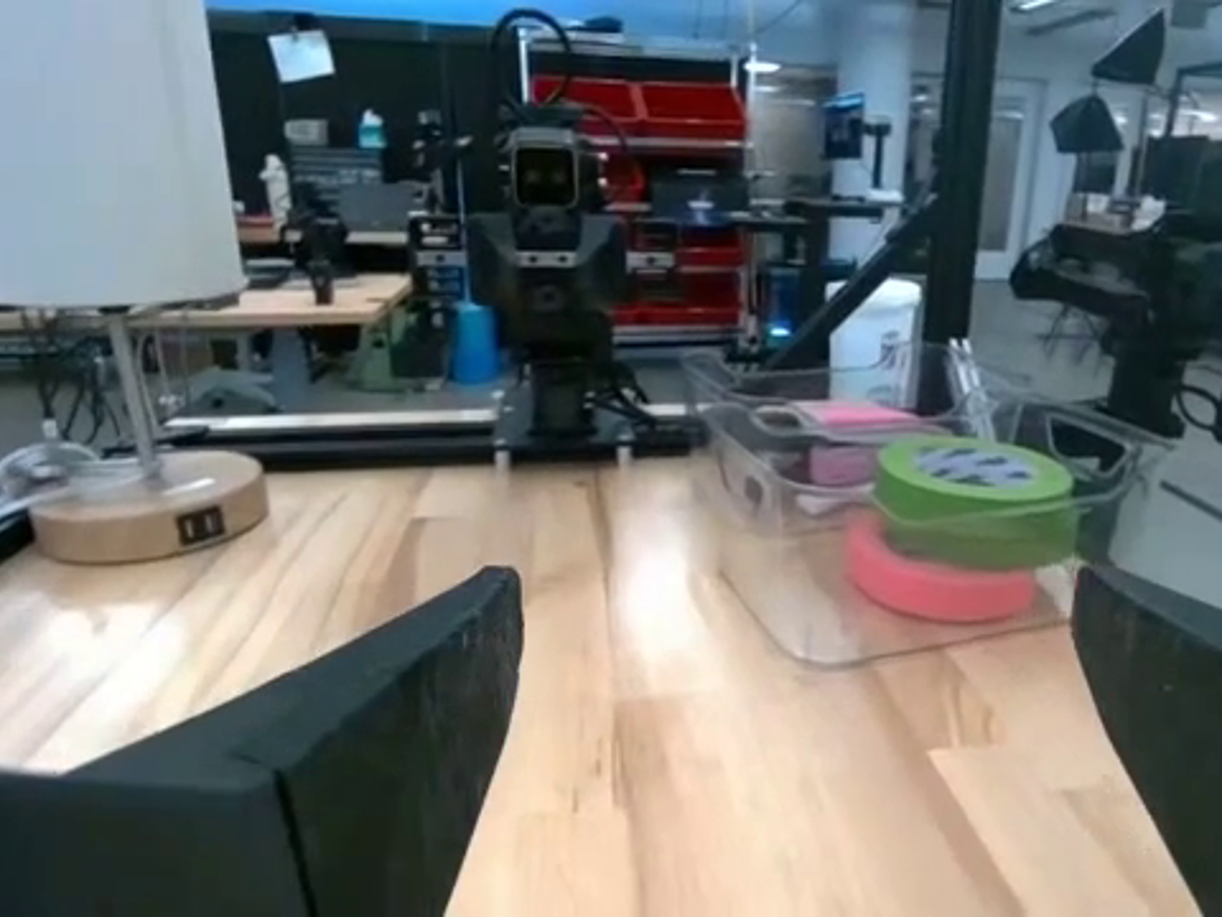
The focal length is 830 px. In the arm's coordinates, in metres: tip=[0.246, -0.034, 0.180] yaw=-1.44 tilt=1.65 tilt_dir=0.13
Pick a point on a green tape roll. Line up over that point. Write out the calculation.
Green tape roll: pixel (973, 495)
Going straight down, the gripper lands: below the picture
Offset right in the picture ~ 0.131 m
Offset up in the picture ~ 0.362 m
Picture right, in the arm's axes = (cos(yaw), sin(yaw)) = (cos(-1.44), sin(-1.44)) = (0.130, -0.991)
Picture up, in the arm's axes = (-sin(yaw), cos(yaw)) = (0.991, 0.130)
Move = offset right * picture right + offset up * picture up = 0.131 * (0.130, -0.991) + 0.362 * (0.991, 0.130) = (0.376, -0.083) m
New position = tip + move = (0.246, -0.034) + (0.376, -0.083) = (0.622, -0.117) m
Length of the move = sqrt(0.376**2 + (-0.083)**2) = 0.385 m
Lined up already (within 0.02 m)? 0.385 >= 0.02, so no
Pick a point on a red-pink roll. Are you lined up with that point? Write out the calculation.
Red-pink roll: pixel (927, 589)
Going straight down, the gripper lands: below the picture
Offset right in the picture ~ 0.110 m
Offset up in the picture ~ 0.358 m
Picture right, in the arm's axes = (cos(yaw), sin(yaw)) = (cos(-1.44), sin(-1.44)) = (0.130, -0.991)
Picture up, in the arm's axes = (-sin(yaw), cos(yaw)) = (0.991, 0.130)
Move = offset right * picture right + offset up * picture up = 0.110 * (0.130, -0.991) + 0.358 * (0.991, 0.130) = (0.369, -0.062) m
New position = tip + move = (0.246, -0.034) + (0.369, -0.062) = (0.615, -0.096) m
Length of the move = sqrt(0.369**2 + (-0.062)**2) = 0.374 m
Lined up (within 0.02 m)? 0.374 >= 0.02, so no
